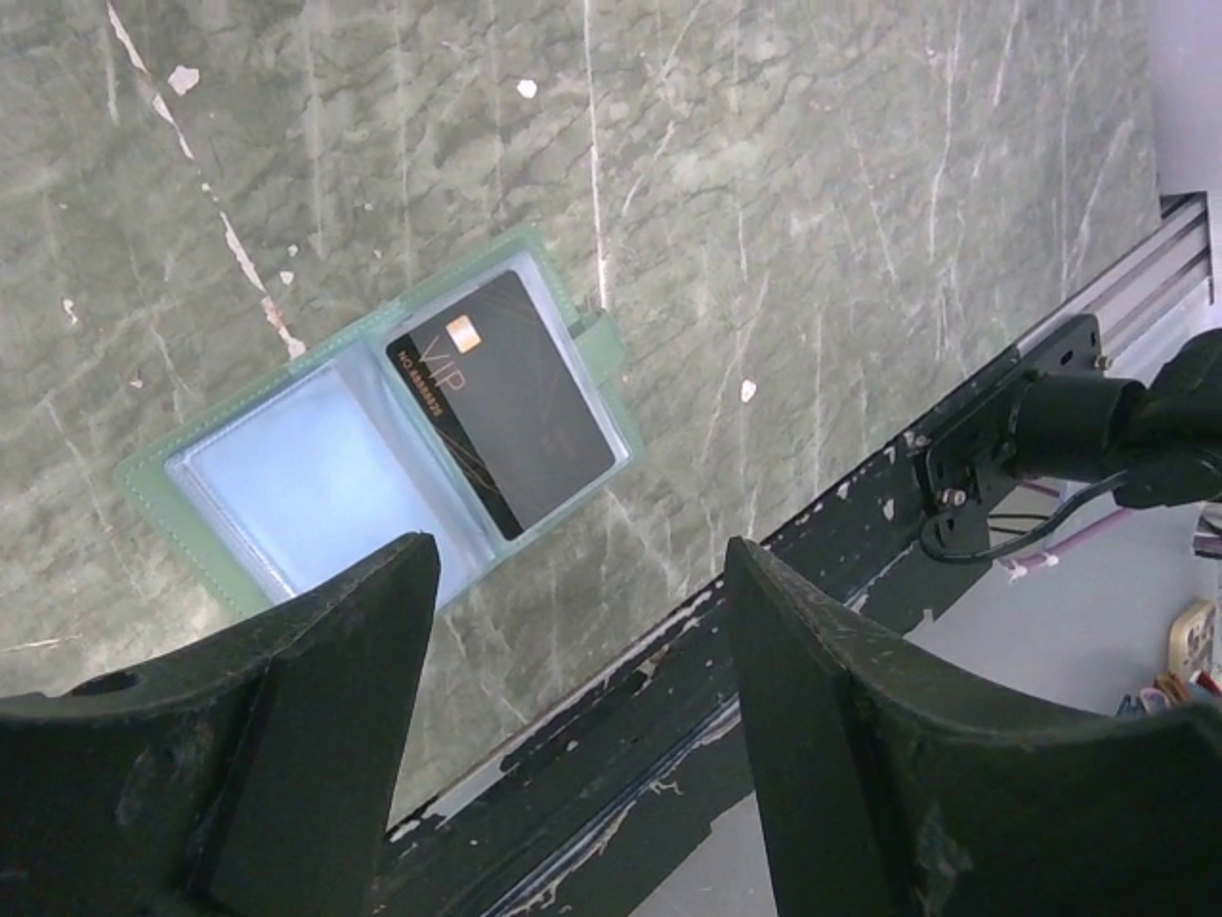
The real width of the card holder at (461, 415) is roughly ten centimetres.
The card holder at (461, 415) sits twenty-six centimetres from the camera.
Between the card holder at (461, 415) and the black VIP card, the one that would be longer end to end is the card holder.
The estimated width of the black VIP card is five centimetres.
